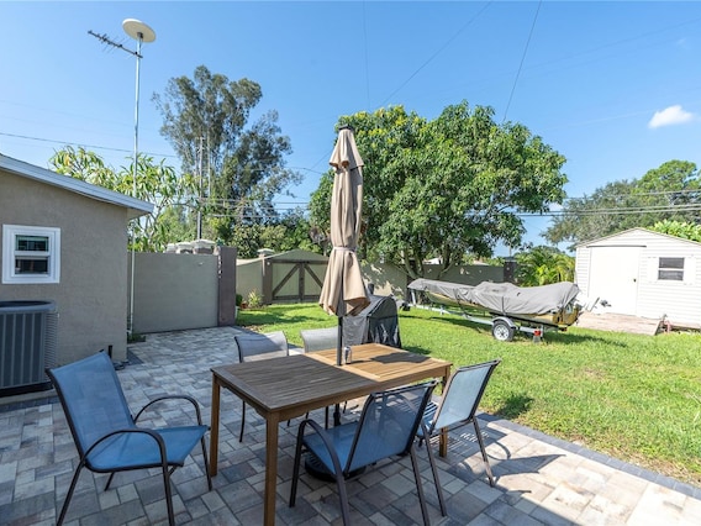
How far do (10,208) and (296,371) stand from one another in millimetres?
4794

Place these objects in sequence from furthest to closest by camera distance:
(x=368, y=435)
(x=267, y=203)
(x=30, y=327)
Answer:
1. (x=267, y=203)
2. (x=30, y=327)
3. (x=368, y=435)

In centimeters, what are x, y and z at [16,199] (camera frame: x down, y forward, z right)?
(-87, 469, -456)

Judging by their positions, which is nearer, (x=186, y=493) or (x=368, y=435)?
(x=368, y=435)

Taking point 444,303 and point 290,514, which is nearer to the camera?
point 290,514

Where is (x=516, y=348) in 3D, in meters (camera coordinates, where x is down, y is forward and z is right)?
(1.82, 7.31, 3.53)

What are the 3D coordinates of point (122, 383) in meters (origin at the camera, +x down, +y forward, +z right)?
(1.69, 4.83, -3.20)

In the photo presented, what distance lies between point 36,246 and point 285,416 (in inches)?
198

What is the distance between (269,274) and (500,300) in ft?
29.2

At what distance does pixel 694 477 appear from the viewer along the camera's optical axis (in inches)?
113

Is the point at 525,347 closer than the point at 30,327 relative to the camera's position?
No

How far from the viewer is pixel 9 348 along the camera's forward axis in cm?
391

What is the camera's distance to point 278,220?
2550cm

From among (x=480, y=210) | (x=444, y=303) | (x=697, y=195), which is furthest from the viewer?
(x=697, y=195)

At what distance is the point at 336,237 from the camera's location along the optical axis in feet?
10.4

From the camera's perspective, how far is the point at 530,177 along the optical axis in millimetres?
11436

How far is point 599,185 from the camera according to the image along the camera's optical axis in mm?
40805

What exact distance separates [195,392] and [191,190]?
9437mm

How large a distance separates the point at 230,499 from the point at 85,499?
101cm

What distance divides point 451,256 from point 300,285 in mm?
6464

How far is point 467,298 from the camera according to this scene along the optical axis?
29.2 feet

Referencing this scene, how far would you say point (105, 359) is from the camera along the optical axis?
279cm

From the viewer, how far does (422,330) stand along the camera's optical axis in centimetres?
928
